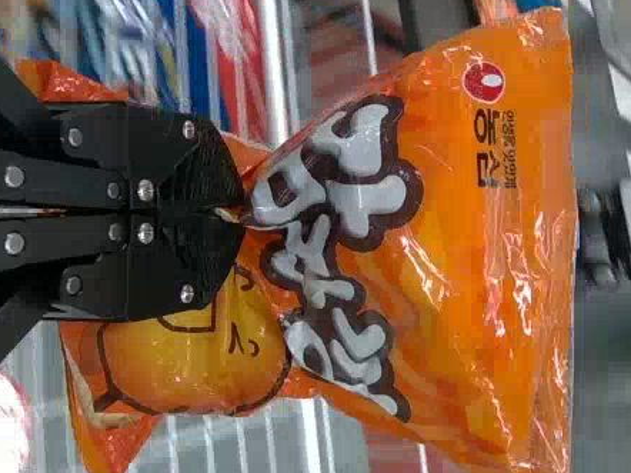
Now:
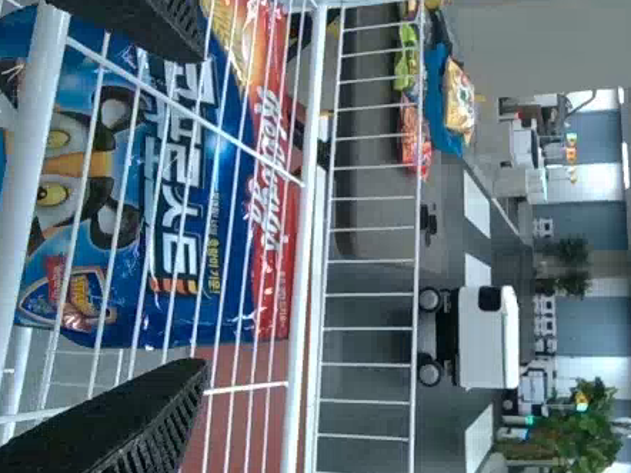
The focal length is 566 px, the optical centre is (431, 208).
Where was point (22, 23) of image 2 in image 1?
out of view
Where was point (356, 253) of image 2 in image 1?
hidden
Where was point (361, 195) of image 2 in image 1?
hidden
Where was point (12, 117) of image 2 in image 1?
out of view
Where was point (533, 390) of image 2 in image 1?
out of view
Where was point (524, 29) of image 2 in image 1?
out of view
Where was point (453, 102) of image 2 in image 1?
out of view
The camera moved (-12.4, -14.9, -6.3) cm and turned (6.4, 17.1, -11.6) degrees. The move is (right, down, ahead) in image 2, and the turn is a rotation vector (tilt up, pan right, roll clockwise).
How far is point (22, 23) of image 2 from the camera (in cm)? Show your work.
In image 1: out of view, so can't triangulate
Depth by eye ≈ 41.0 cm
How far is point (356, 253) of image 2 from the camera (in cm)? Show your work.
In image 1: hidden, so can't triangulate
Depth by eye ≈ 106.2 cm
